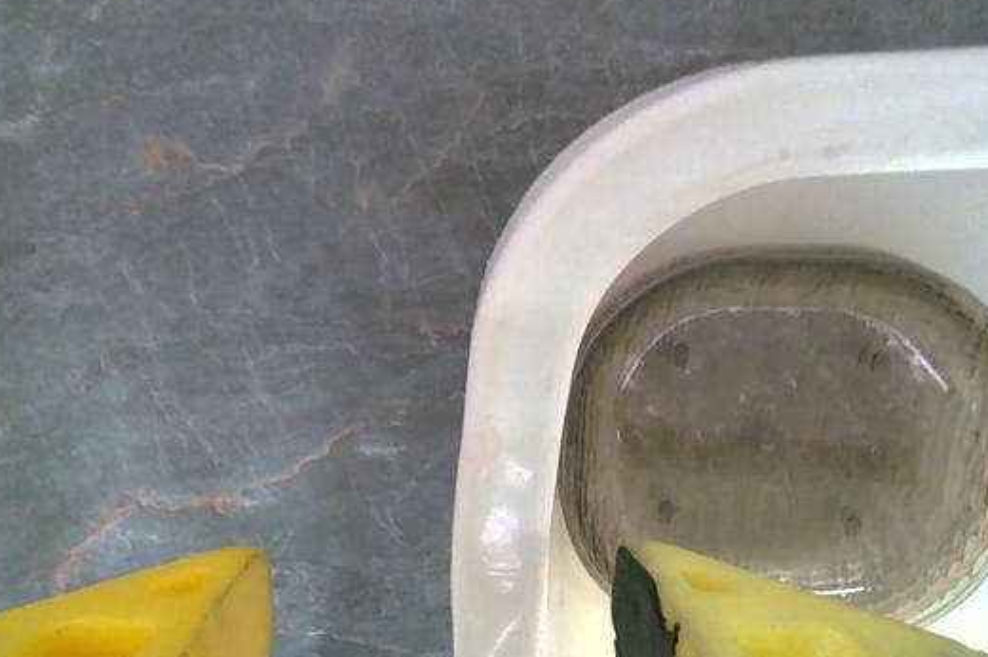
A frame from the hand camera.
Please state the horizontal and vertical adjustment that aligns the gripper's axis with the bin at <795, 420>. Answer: right 13.0 cm / down 8.1 cm
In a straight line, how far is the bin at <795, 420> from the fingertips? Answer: 21.8 cm
